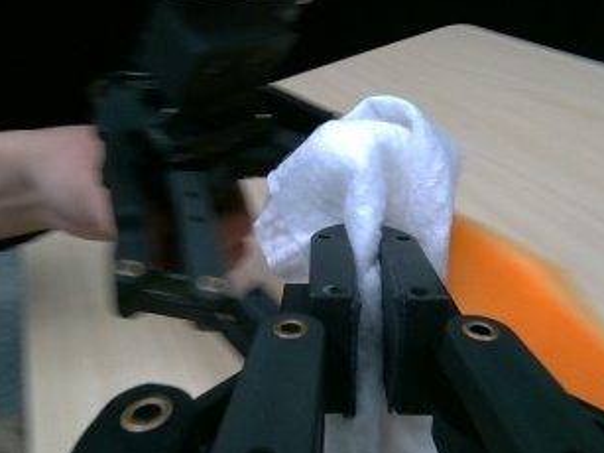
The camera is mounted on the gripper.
Where along the depth axis is the white wipe at (372,178), counting from the camera?
A: 15.0 centimetres B: 9.9 centimetres
B
For pixel (351,99) and pixel (28,327), whose distance to the camera is larger?
A: pixel (28,327) B: pixel (351,99)
B
Depth of pixel (437,337) from the viewer?
A: 7.3 centimetres B: 3.8 centimetres
A
Work out how far pixel (294,404) is from the camera's viewpoint.
A: 2.5 centimetres B: 5.1 centimetres C: 10.5 centimetres D: 21.3 centimetres
B
Say how far the white wipe at (372,178) is from pixel (294,404).
A: 6.0 centimetres B: 3.5 centimetres
A
